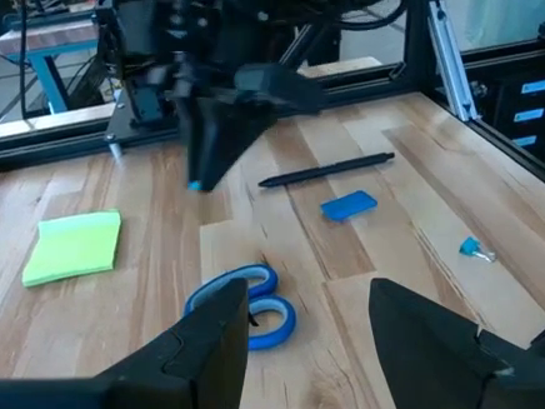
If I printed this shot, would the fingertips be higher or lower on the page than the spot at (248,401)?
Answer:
In the shot, the fingertips appear higher than the spot at (248,401).
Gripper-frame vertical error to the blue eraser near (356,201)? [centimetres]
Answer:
You'd move 5.0 centimetres down.
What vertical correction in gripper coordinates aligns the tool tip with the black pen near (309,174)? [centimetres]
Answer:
It's 3.5 centimetres down.
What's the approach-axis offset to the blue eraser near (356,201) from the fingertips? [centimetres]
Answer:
Close to 26.5 centimetres.
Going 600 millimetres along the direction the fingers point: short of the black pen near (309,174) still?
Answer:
No
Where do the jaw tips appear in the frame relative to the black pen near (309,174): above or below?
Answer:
The jaw tips appear below the black pen near (309,174) in the frame.
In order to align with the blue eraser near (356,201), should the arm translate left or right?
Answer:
Looks like right.
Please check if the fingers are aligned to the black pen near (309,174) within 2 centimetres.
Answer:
No
